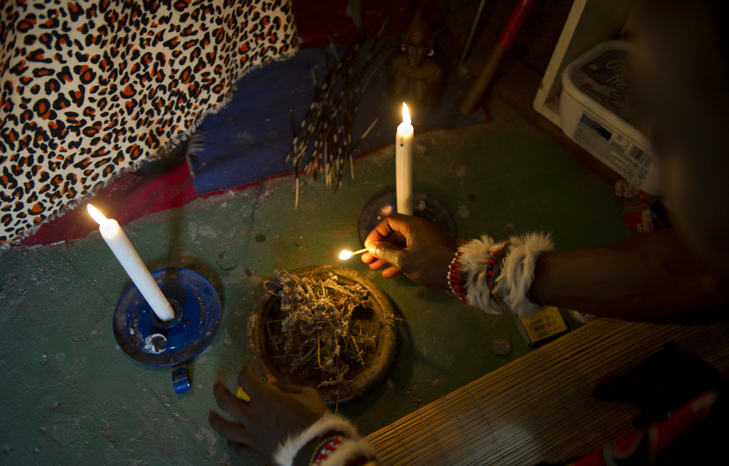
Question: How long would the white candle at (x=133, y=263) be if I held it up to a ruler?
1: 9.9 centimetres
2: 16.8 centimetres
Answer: 2

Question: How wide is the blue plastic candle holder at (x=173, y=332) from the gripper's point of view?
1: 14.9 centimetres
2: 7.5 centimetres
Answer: 1

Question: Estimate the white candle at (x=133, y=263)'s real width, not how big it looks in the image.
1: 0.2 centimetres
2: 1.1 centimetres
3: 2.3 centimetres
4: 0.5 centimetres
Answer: 3

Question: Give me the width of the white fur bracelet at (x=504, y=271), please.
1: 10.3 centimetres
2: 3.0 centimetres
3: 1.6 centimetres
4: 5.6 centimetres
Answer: 1

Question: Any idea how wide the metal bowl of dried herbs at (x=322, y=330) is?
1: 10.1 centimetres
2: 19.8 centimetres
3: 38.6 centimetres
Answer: 2

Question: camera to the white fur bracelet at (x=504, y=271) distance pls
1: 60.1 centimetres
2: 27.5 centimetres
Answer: 1

